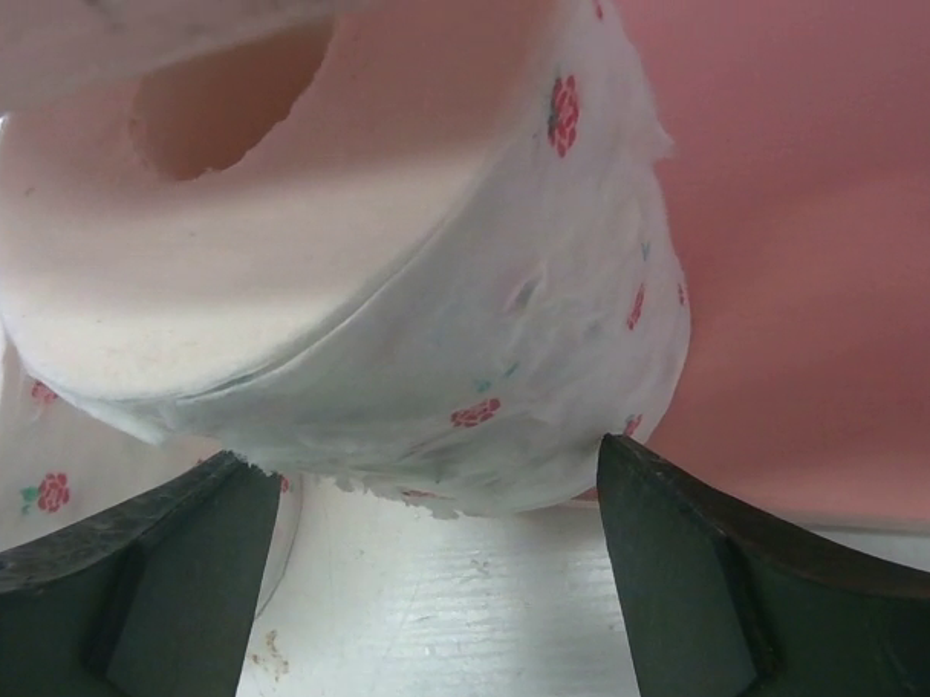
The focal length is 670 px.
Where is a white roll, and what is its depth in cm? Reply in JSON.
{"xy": [334, 265], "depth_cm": 7.5}
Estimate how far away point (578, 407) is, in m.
0.127
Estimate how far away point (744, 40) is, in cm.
19.7
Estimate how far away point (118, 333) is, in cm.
8.6
